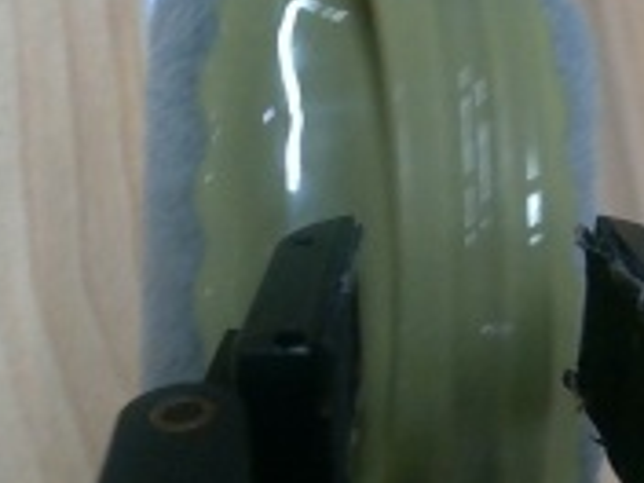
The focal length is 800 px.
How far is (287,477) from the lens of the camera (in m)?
0.076

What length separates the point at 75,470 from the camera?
149 mm

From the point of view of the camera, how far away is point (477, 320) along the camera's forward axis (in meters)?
0.091

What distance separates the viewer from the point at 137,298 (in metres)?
0.158

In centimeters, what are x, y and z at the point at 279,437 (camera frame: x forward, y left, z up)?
(7.5, 0.4, -1.8)

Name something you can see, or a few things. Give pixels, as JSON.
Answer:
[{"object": "glossy yellow-green dish", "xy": [407, 126]}]

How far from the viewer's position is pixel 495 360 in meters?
0.091

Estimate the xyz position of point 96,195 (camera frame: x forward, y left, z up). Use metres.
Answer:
(0.159, 0.043, 0.009)

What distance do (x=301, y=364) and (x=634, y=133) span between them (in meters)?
0.168

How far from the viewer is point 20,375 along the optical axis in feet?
0.489

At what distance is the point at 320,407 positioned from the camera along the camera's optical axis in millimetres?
74

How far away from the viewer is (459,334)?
91 millimetres
